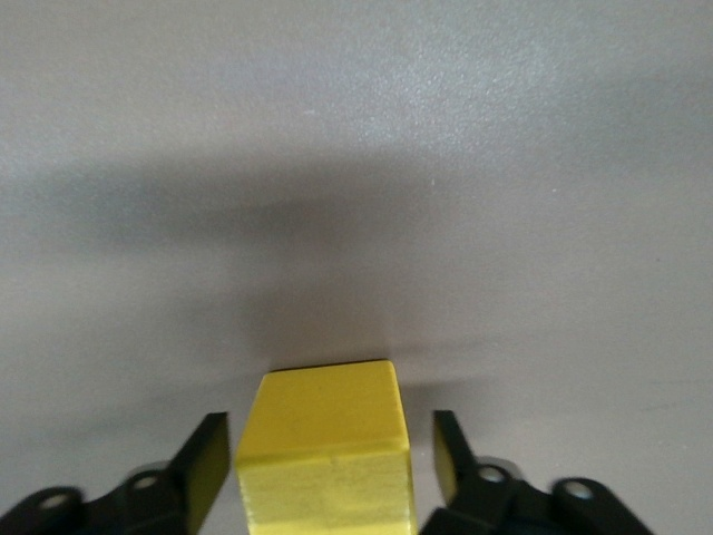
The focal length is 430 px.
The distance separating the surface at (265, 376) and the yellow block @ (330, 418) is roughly 0.040 metres.
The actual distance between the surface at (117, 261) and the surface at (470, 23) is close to 0.141 metres.
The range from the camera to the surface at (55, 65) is 0.133 metres.
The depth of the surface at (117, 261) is 0.150 metres.
